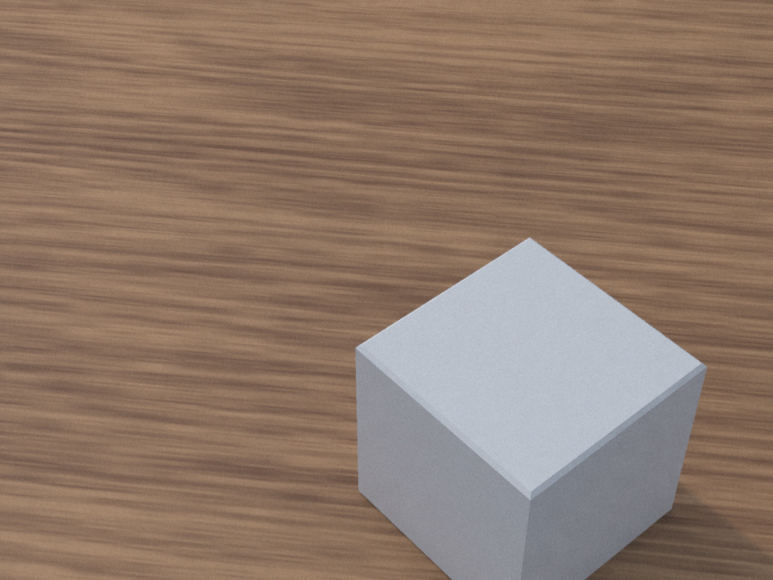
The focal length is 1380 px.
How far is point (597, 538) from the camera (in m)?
0.299
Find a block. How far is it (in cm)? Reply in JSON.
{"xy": [523, 422], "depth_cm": 27.5}
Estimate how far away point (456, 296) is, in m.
0.300
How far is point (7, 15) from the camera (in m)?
0.465
